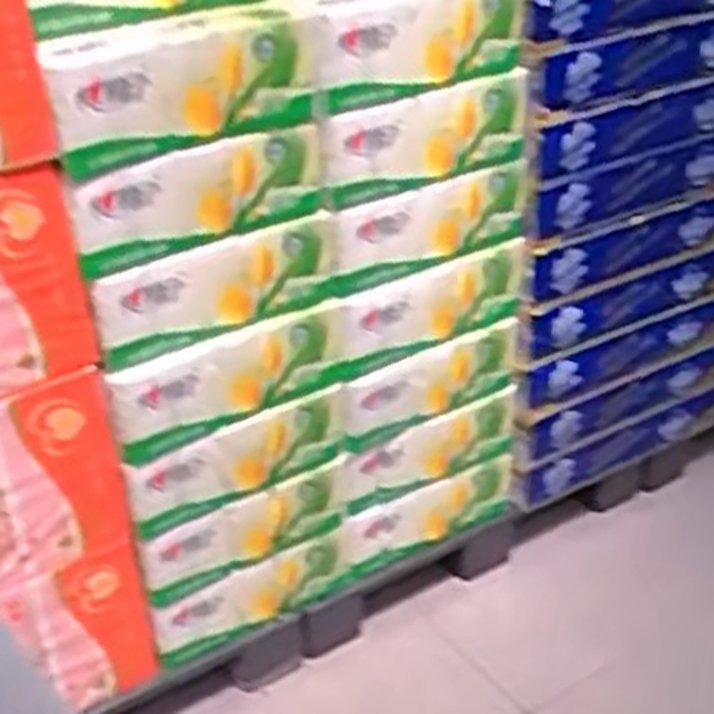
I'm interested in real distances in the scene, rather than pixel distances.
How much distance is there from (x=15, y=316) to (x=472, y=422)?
0.842 metres

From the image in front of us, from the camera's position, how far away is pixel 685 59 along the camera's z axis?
6.387ft

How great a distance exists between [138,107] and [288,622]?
0.917 metres

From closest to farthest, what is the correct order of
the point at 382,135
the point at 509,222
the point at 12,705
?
1. the point at 12,705
2. the point at 382,135
3. the point at 509,222

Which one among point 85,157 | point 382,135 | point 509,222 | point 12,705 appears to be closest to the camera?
point 12,705

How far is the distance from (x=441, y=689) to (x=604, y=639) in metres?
0.350

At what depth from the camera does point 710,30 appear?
6.374 ft

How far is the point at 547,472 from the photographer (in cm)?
213.5

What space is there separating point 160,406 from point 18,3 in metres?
0.542

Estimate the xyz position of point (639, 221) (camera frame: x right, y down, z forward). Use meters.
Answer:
(0.498, -0.238, 2.018)

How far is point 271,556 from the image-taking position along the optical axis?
183.2 centimetres

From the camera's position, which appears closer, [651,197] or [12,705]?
[12,705]

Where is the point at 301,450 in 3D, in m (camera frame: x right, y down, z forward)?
(-0.084, 0.145, 1.767)

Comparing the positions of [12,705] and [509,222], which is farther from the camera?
[509,222]

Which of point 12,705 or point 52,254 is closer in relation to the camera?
point 12,705

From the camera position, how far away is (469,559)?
2139mm

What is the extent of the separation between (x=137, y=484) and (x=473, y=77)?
2.496 feet

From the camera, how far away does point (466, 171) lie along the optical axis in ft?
5.753

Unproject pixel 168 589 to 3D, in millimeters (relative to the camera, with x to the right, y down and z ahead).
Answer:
(-288, 357, 1748)

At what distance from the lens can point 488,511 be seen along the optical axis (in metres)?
2.111

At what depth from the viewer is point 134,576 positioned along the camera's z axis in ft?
5.640

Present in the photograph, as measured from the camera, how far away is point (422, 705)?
1.930 m

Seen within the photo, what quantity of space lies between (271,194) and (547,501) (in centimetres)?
92.4
